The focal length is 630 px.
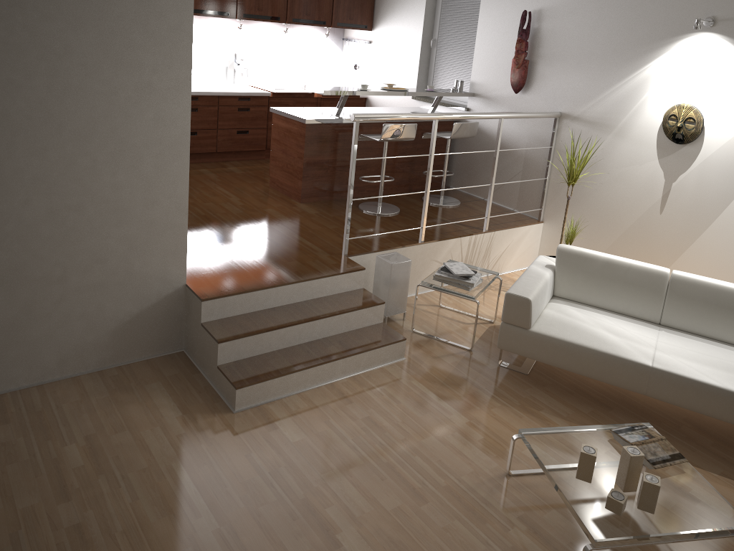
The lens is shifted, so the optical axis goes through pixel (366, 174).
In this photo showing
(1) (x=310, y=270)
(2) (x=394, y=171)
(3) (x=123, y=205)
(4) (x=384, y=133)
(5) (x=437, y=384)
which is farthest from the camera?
(2) (x=394, y=171)

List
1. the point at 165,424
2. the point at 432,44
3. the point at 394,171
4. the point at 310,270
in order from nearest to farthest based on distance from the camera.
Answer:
the point at 165,424, the point at 310,270, the point at 394,171, the point at 432,44

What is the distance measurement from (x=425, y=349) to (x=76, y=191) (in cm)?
243

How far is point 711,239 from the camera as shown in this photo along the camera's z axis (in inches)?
187

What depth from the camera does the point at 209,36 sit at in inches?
288

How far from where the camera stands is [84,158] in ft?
11.0

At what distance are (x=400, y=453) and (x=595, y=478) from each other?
95cm

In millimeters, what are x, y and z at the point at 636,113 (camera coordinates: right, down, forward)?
(2211, -503, 5156)

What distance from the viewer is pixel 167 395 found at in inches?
138

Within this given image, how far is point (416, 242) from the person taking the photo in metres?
5.04

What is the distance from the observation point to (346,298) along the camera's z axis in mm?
4248

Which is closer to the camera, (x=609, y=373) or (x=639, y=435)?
(x=639, y=435)

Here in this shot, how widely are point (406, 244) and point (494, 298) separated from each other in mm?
921

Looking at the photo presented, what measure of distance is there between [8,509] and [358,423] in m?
1.66

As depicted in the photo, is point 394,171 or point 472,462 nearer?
point 472,462

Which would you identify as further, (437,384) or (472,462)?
(437,384)

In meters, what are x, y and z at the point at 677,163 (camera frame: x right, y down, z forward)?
(2.43, -0.09, 4.91)

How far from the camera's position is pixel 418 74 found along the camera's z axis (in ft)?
23.9

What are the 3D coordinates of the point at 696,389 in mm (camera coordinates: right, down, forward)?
(1819, 1186, 3466)

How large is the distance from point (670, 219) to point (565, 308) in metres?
1.45

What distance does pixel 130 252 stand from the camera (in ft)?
11.9

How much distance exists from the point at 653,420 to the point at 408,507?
174 cm

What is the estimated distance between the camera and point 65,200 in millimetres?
3350
